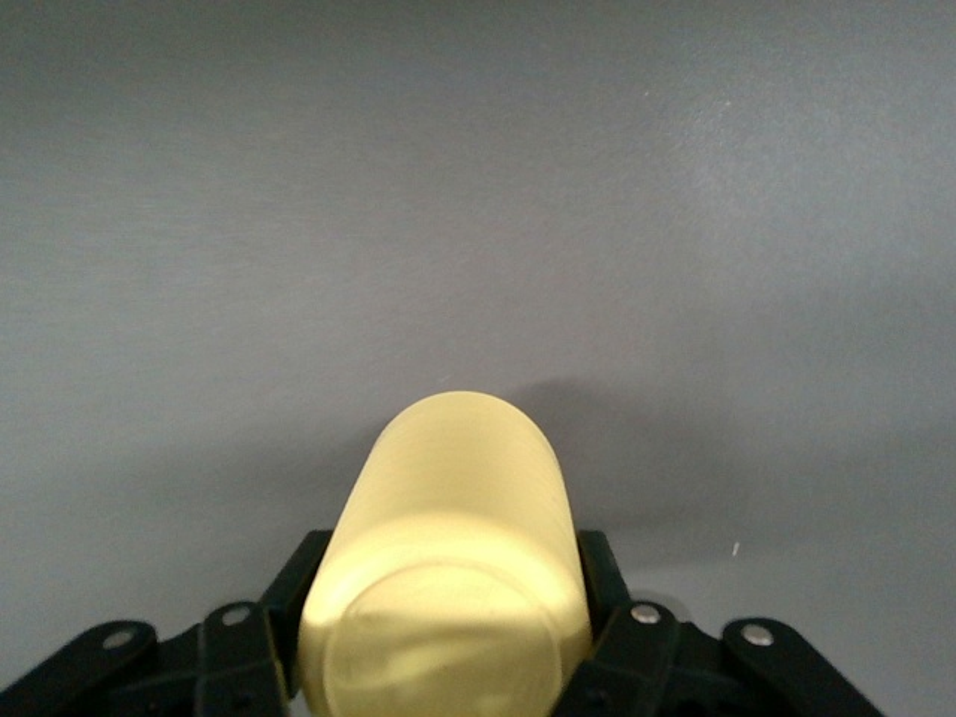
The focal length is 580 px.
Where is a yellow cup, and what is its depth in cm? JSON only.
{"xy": [445, 611], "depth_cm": 10.4}
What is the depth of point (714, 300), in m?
0.228
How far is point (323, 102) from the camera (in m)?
0.226
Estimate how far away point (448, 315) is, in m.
0.234
